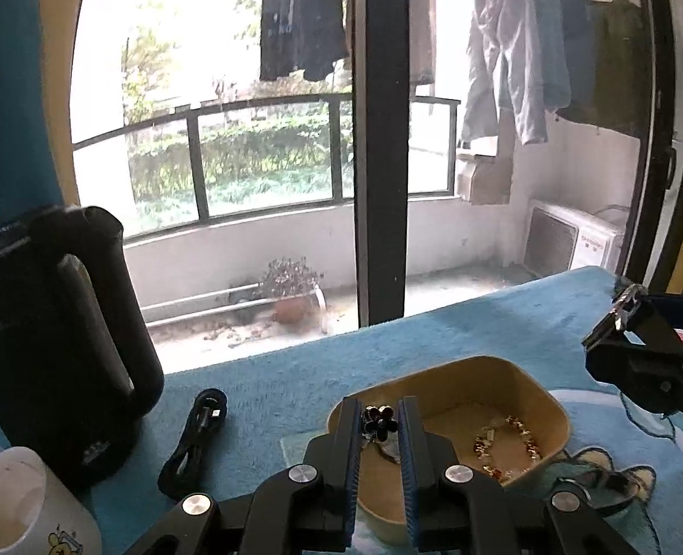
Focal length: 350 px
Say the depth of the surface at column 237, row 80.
148cm
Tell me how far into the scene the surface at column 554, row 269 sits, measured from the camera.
187cm
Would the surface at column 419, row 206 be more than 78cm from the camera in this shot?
yes
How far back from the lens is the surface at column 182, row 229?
166cm
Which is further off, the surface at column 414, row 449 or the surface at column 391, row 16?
the surface at column 391, row 16
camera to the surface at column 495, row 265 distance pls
222cm
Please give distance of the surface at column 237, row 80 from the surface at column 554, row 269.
209cm
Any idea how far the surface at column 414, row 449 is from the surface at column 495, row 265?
238cm
